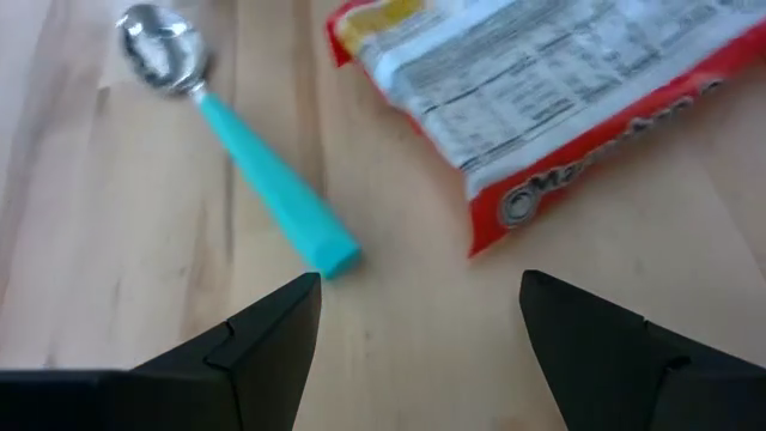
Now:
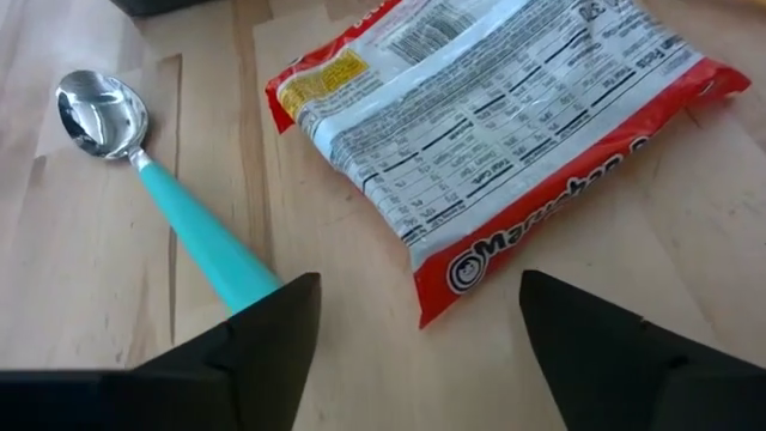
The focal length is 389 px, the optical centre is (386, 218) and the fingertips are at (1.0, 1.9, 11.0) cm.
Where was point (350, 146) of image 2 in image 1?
[411, 79]
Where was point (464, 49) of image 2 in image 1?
out of view
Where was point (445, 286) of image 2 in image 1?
[496, 219]
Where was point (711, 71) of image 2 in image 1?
out of view
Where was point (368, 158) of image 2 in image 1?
[428, 91]
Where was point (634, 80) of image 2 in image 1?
[714, 20]
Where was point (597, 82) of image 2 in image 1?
[673, 21]
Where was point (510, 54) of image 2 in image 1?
out of view
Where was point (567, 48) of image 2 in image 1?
out of view
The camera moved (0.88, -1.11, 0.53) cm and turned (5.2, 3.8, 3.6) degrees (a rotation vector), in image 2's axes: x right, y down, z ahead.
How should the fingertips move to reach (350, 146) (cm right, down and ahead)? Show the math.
Same point in image 1: (411, 79)
Lens distortion: small
With the camera's turn undone = (411, 79) rotated by (-5.2, -3.8, -3.6) degrees = (377, 117)
Disparity in y = 117 - 146 = -29 px
Pixels from centre = 117 - 218 = -101 px
Depth = (focal length * move down - pixels from centre * move ahead) / disparity = (389 * (-1.11) - (-101) * 0.53) / (-29) = (-431.79 - (-53.53)) / (-29) = -378.26 / (-29) = 13.0 cm
Right of the camera = (x - centre x) * depth / focal length = (350 - 386) * 13.0 / 389 = -1.2 cm
Down from the camera = (y - centre y) * depth / focal length = (146 - 218) * 13.0 / 389 = -2.4 cm
From the fingertips = (right, down, depth) - fingertips = (-1.2, -2.4, 13.0) - (1.0, 1.9, 11.0) = (-2.2, -4.3, 2.0) cm
Between the fingers? no
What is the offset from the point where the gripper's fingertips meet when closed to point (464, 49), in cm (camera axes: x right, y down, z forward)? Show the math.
Same point in image 1: out of view, so can't triangulate
Depth ≈ 13.7 cm
Right of the camera = (x - centre x) * depth / focal length = (464 - 386) * 13.7 / 389 = 2.7 cm
Down from the camera = (y - centre y) * depth / focal length = (49 - 218) * 13.7 / 389 = -6.0 cm
From the fingertips = (right, down, depth) - fingertips = (2.7, -6.0, 13.7) - (1.0, 1.9, 11.0) = (1.7, -7.9, 2.7) cm
Between the fingers? no
